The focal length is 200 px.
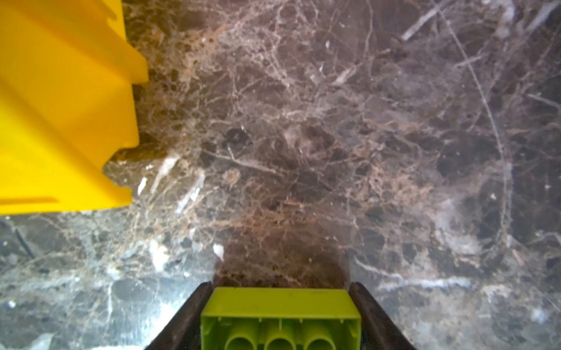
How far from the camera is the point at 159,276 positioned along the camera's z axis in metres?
0.101

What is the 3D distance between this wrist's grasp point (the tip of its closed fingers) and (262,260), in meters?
0.016

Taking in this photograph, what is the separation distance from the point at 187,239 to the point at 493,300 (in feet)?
0.530

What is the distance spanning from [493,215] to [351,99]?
0.303 ft

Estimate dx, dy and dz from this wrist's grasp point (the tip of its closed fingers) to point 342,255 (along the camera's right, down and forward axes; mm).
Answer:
(34, -15, 7)

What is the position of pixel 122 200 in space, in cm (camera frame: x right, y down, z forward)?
(-5.6, 0.7, 7.1)

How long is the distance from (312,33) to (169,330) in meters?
0.130

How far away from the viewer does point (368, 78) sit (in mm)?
98

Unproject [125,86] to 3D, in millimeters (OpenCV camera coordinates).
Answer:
(-69, -41, 89)

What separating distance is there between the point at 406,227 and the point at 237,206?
0.087 metres

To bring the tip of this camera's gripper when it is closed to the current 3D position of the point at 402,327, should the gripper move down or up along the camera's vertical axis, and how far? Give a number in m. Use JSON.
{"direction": "down", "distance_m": 0.021}

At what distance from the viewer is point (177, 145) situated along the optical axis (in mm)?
99

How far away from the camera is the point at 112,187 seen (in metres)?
0.067

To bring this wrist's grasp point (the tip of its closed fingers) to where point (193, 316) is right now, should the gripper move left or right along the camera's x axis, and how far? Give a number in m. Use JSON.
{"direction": "left", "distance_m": 0.029}

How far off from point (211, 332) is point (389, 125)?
115 millimetres

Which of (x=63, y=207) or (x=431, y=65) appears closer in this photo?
(x=63, y=207)

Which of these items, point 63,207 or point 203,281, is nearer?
point 63,207

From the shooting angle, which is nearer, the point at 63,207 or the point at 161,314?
the point at 63,207

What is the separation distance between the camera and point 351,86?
9.8 cm

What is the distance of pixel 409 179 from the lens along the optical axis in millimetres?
100

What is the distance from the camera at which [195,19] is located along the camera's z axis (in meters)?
0.096

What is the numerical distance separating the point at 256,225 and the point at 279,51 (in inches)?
3.23

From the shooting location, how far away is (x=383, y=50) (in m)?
0.097

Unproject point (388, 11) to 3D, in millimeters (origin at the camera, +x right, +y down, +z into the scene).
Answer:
(54, -78, 97)

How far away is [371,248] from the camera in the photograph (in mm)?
101
